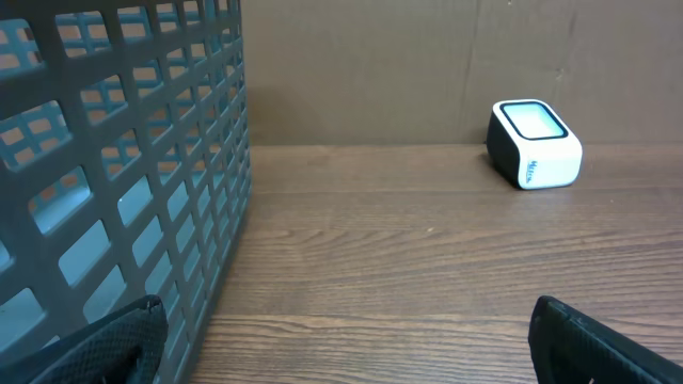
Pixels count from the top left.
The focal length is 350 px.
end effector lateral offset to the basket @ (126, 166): left: 0.09 m
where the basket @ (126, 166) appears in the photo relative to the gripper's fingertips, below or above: above
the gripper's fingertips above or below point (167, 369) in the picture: above
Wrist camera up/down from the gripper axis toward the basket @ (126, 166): up
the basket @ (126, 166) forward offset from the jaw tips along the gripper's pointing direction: 0.07 m
